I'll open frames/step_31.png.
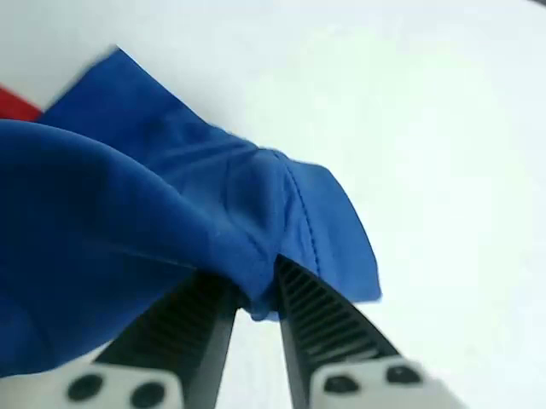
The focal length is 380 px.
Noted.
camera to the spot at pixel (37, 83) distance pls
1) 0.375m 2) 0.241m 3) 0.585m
2
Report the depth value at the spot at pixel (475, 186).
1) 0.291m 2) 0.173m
1
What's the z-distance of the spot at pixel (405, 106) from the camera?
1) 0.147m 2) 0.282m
2
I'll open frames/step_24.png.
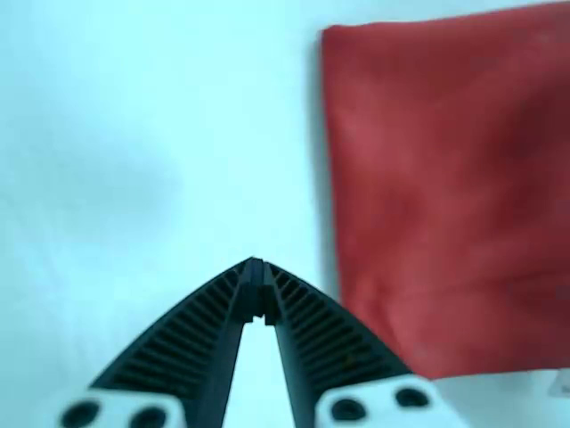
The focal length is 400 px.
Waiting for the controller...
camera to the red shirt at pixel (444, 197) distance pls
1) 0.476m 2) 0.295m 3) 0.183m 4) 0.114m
3
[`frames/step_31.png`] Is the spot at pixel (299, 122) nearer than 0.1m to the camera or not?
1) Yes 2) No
2
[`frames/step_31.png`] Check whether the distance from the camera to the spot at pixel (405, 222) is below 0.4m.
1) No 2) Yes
2
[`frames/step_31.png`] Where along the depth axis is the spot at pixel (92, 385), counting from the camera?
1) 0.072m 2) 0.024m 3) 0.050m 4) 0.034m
1
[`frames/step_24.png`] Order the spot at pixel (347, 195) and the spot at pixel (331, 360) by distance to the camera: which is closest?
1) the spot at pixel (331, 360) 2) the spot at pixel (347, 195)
1
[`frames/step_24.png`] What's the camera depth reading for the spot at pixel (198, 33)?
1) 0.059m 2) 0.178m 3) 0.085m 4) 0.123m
2
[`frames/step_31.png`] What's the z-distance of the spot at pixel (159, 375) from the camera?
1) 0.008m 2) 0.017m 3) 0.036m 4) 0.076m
4
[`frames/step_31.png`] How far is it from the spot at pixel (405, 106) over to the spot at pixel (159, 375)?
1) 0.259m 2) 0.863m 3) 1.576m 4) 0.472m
1
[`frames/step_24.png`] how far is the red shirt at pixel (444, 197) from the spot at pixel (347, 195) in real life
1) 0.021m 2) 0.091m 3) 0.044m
3
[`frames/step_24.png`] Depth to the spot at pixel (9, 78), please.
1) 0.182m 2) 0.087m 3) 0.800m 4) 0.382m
1
